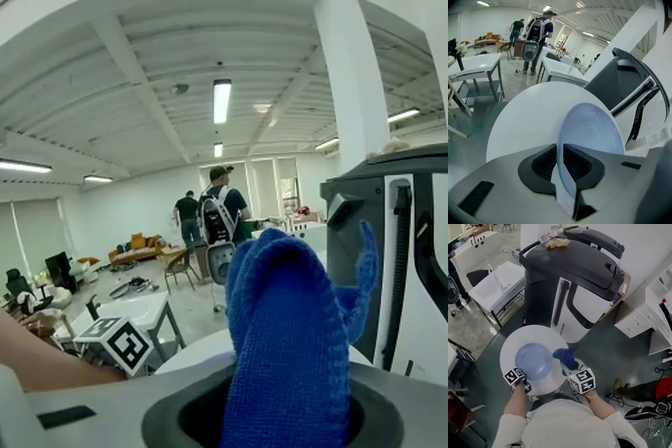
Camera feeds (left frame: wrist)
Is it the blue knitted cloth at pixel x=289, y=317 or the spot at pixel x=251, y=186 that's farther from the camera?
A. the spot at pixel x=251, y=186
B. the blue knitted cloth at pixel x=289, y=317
A.
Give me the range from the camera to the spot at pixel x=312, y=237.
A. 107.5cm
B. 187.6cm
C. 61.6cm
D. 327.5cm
D.
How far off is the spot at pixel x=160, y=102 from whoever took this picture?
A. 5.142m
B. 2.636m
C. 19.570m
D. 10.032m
B.
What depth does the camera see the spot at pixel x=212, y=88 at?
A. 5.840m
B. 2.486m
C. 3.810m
B.
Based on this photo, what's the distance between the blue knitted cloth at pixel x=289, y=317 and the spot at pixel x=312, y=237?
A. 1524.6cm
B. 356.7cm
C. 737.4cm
B.
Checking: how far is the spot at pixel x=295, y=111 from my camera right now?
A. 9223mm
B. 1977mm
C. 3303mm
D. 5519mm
C.
